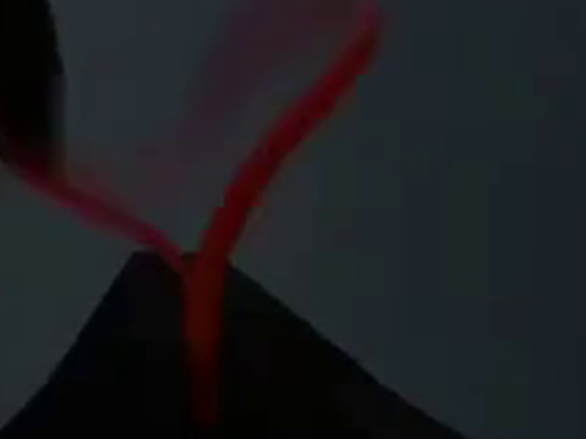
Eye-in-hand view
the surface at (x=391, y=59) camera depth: 29.5 cm.
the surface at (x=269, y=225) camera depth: 30.1 cm.
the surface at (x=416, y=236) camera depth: 28.3 cm.
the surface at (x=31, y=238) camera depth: 33.6 cm.
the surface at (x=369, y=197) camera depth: 29.0 cm.
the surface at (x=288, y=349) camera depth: 8.1 cm.
